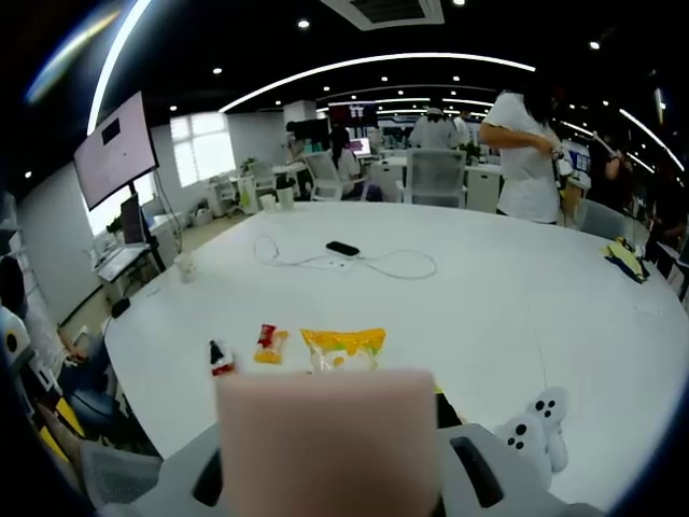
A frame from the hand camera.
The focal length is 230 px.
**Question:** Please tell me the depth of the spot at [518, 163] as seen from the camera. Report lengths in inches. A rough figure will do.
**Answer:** The depth is 29 in.

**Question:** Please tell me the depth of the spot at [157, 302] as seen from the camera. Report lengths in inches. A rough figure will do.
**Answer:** The depth is 21 in.

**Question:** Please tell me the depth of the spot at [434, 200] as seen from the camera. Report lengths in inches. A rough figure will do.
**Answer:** The depth is 65 in.

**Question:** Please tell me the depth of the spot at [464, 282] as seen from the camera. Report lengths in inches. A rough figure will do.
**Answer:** The depth is 19 in.

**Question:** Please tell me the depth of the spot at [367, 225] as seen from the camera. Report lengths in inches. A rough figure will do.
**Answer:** The depth is 33 in.

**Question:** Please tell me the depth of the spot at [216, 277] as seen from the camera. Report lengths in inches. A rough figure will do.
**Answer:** The depth is 25 in.

